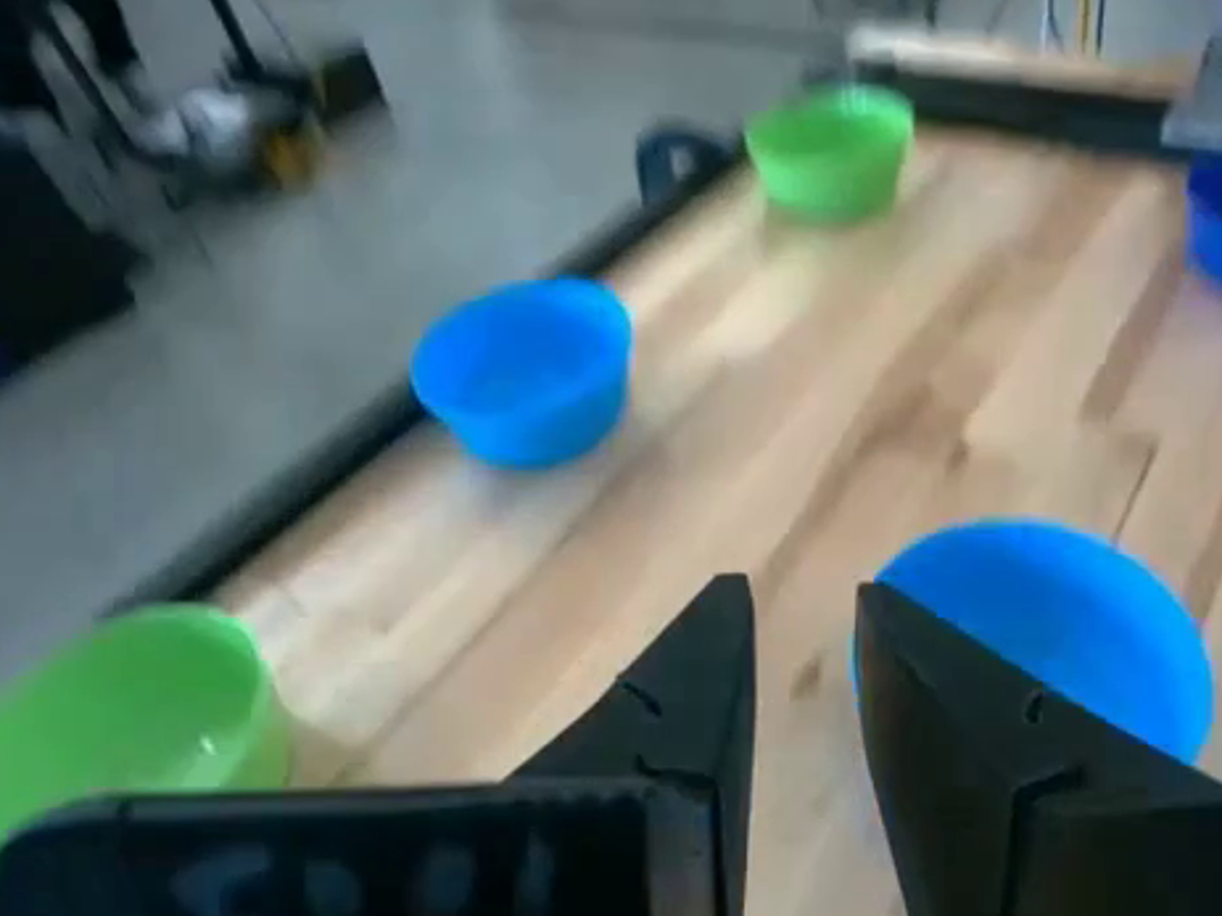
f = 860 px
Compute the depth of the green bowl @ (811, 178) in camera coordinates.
~57.6 cm
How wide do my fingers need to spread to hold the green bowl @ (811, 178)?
~11.2 cm
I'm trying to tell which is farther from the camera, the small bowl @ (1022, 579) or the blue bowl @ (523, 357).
The blue bowl
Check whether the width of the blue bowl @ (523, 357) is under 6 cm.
No
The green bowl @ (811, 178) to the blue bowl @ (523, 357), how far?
~22.9 cm
